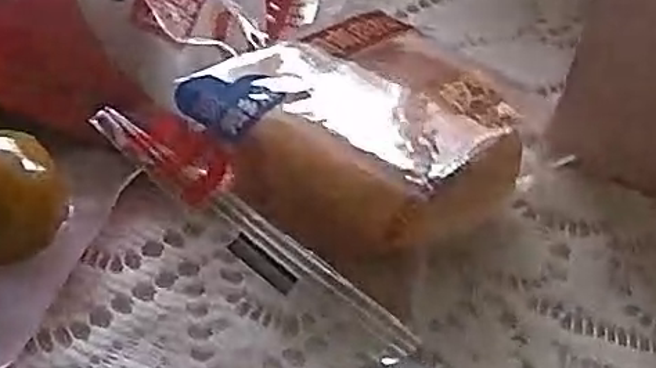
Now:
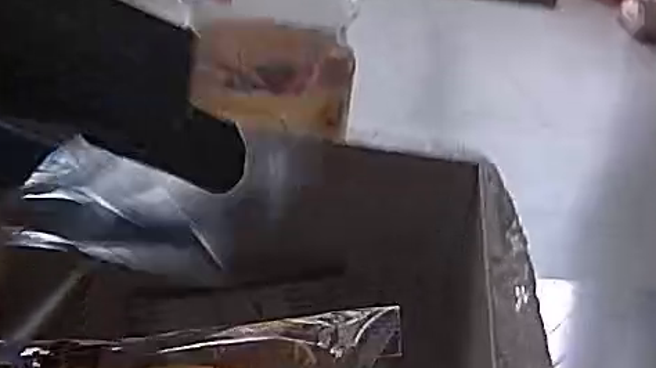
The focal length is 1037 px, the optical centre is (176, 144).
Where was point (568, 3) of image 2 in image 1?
out of view
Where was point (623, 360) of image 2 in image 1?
out of view
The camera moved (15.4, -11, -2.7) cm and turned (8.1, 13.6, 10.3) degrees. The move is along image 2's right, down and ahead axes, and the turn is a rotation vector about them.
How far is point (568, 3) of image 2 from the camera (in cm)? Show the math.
In image 1: out of view, so can't triangulate
Estimated depth ~ 224.8 cm
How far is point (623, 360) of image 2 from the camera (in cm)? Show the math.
In image 1: out of view, so can't triangulate
Estimated depth ~ 118.9 cm
